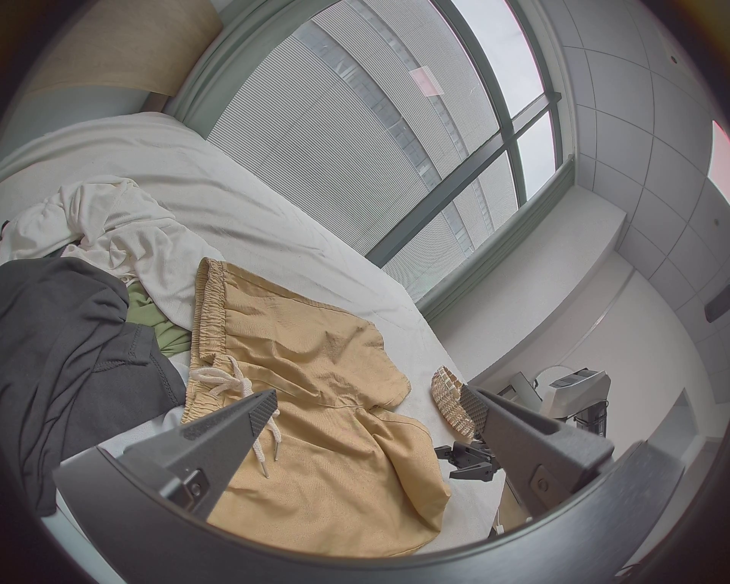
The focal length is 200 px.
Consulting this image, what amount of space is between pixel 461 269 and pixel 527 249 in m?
0.876

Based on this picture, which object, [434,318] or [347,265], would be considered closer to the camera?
[347,265]

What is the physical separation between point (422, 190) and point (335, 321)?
51.94 inches

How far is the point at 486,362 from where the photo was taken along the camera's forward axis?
5.496ft

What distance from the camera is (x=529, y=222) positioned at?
162.0cm

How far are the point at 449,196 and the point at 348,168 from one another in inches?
29.62

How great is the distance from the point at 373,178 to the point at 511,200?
57.48 inches

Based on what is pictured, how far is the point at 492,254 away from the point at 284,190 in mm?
1912

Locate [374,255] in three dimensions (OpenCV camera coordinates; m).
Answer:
(0.082, -0.288, 1.520)

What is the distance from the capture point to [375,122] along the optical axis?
92.5 cm

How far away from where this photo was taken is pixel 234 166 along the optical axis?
0.638 meters

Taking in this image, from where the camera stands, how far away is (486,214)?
1549 mm

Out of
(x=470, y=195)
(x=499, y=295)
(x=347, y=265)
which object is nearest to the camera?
(x=347, y=265)

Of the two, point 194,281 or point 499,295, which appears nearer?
point 194,281

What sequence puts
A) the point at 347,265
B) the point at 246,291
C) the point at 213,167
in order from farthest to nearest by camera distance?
1. the point at 347,265
2. the point at 213,167
3. the point at 246,291

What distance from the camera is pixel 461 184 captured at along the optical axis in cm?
124.5

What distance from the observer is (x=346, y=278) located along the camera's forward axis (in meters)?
0.731

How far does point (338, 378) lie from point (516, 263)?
226.1cm

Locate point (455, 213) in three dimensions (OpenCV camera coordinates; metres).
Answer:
(0.736, -0.636, 1.433)

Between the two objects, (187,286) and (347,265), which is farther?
(347,265)

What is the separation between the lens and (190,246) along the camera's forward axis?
0.216 metres

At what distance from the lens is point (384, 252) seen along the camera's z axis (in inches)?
58.01

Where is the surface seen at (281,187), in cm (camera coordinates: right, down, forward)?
(-46.5, -59.5, 99.1)
